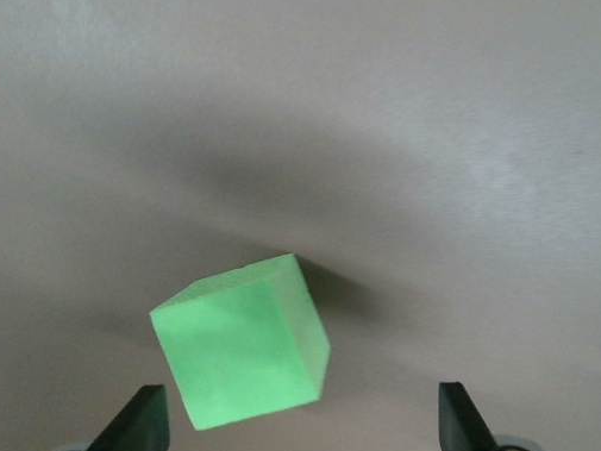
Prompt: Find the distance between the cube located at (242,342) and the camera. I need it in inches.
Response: The cube located at (242,342) is at a depth of 8 in.

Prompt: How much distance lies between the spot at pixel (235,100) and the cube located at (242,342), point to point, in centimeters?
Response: As the crow flies, the spot at pixel (235,100) to the cube located at (242,342) is 13 cm.

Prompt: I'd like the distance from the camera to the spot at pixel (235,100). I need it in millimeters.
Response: In camera coordinates, the spot at pixel (235,100) has a depth of 252 mm.

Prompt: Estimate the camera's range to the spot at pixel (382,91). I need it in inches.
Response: The spot at pixel (382,91) sits 9 in from the camera.

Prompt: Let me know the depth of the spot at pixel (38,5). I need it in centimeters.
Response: Looking through the camera, the spot at pixel (38,5) is about 27 cm away.

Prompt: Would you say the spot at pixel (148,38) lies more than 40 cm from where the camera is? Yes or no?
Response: no

